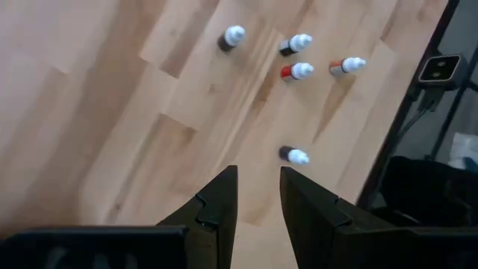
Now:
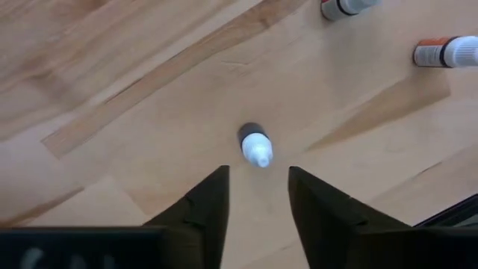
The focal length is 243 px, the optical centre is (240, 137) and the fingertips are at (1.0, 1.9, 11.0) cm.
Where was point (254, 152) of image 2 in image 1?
[300, 158]
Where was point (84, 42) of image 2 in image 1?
[192, 160]
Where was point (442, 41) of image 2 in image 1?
[339, 63]
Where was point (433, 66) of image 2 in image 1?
[341, 73]
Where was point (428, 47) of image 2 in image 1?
[335, 67]
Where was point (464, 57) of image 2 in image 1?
[351, 67]
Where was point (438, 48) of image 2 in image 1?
[339, 67]
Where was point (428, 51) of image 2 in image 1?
[336, 69]
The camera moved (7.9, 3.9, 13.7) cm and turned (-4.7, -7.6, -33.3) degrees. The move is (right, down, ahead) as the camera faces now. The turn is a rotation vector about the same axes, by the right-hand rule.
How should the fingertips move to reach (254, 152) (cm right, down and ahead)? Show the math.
Same point in image 1: (300, 158)
Lens distortion: small
Corrected for the turn = (300, 158) rotated by (4.7, 7.6, 33.3) degrees = (316, 179)
Parallax in x = 316 - 254 = 62 px
Pixels from centre = 316 - 240 = 76 px
Depth = (focal length * move right - pixels from centre * move ahead) / parallax = (243 * 7.9 - 76 * 13.7) / 62 = (1919.7 - 1041.2) / 62 = 878.5 / 62 = 14.2 cm
Right of the camera = (x - centre x) * depth / focal length = (254 - 240) * 14.2 / 243 = 0.8 cm
Down from the camera = (y - centre y) * depth / focal length = (152 - 137) * 14.2 / 243 = 0.9 cm
From the fingertips = (right, down, depth) - fingertips = (0.8, 0.9, 14.2) - (1.0, 1.9, 11.0) = (-0.2, -1.0, 3.2) cm
Between the fingers? no
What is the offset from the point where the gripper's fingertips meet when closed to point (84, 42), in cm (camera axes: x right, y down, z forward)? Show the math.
Same point in image 1: (192, 160)
Lens distortion: small
Corrected for the turn = (192, 160) rotated by (4.7, 7.6, 33.3) degrees = (224, 120)
Parallax in x = 224 - 84 = 140 px
Pixels from centre = 224 - 240 = -16 px
Depth = (focal length * move right - pixels from centre * move ahead) / parallax = (243 * 7.9 - (-16) * 13.7) / 140 = (1919.7 - (-219.2)) / 140 = 2138.9 / 140 = 15.3 cm
Right of the camera ~ -10.0 cm
Down from the camera ~ -6.0 cm
From the fingertips = (right, down, depth) - fingertips = (-10.0, -6.0, 15.3) - (1.0, 1.9, 11.0) = (-11.0, -7.9, 4.3) cm
Between the fingers? no
